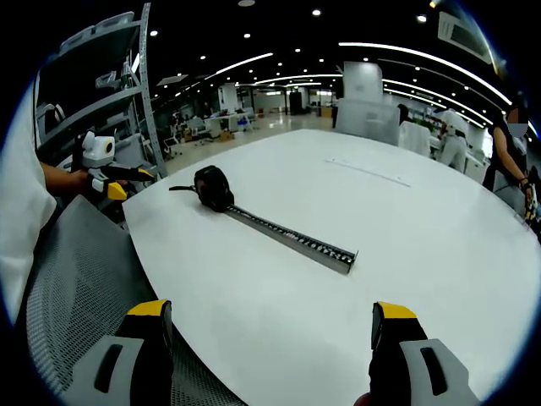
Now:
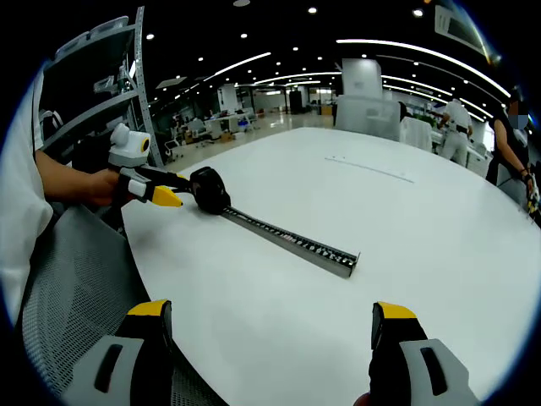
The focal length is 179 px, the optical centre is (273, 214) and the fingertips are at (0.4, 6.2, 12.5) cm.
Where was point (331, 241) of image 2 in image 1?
[331, 240]
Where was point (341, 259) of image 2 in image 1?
[340, 256]
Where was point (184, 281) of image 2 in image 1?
[187, 276]
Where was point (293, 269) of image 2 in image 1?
[294, 266]
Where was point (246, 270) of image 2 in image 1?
[250, 265]
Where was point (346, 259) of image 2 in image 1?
[345, 257]
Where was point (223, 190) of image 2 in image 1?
[227, 189]
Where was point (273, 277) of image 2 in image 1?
[276, 272]
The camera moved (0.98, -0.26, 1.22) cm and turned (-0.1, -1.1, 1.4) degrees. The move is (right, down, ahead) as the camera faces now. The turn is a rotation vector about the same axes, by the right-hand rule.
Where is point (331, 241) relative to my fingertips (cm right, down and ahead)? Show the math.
Match in image 1: (331, 240)
Lens distortion: small
With the camera's turn undone = (331, 240) rotated by (0.1, 1.1, -1.4) degrees = (335, 238)
Disparity in x = 335 - 331 = 4 px, too small to triangulate
Estimated depth: about 23.8 cm
Right of the camera: about 8.1 cm
Down from the camera: about 3.7 cm
From the fingertips = (right, down, depth) - fingertips = (8.1, 3.7, 23.8) - (0.4, 6.2, 12.5) = (7.7, -2.5, 11.3) cm
Between the fingers? no
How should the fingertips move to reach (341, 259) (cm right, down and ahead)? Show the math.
Match in image 1: (340, 256)
Lens distortion: small
With the camera's turn undone = (340, 256) rotated by (0.1, 1.1, -1.4) degrees = (345, 254)
Disparity in y = 254 - 259 = -5 px, too small to triangulate
Estimated depth: about 20.4 cm
Right of the camera: about 8.3 cm
Down from the camera: about 5.5 cm
From the fingertips = (right, down, depth) - fingertips = (8.3, 5.5, 20.4) - (0.4, 6.2, 12.5) = (7.9, -0.7, 7.9) cm
Between the fingers? no
